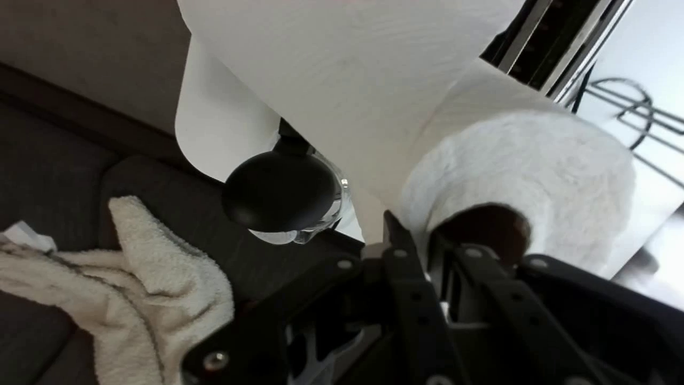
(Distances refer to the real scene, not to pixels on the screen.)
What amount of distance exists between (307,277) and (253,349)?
0.03 metres

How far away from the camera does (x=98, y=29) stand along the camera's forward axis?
54.82 inches

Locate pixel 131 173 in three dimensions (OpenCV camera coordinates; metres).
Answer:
(-0.625, -0.063, 1.152)

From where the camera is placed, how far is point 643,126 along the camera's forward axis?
56.2 centimetres

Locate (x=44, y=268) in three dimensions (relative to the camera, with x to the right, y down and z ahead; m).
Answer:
(-0.964, 0.236, 1.259)

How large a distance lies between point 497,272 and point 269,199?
0.28 m

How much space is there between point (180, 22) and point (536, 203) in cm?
145.7

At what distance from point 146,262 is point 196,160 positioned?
580 millimetres

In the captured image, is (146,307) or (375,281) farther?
(146,307)

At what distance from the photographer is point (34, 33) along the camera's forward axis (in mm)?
1436

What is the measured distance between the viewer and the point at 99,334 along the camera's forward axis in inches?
48.98

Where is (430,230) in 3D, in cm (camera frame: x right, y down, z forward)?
(3.3, 1.4, 15.1)

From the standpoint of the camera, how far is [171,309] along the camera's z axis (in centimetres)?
114.3

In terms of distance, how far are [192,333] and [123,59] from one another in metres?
1.00

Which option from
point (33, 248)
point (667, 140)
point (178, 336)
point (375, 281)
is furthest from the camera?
point (33, 248)

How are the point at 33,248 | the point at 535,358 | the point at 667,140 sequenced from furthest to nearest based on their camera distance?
the point at 33,248
the point at 667,140
the point at 535,358

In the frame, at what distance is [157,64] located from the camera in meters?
1.40

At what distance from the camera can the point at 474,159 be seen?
139 mm

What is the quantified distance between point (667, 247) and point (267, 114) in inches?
26.88

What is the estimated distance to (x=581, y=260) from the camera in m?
0.16

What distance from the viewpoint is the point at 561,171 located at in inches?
5.46

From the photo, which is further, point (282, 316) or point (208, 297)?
point (208, 297)
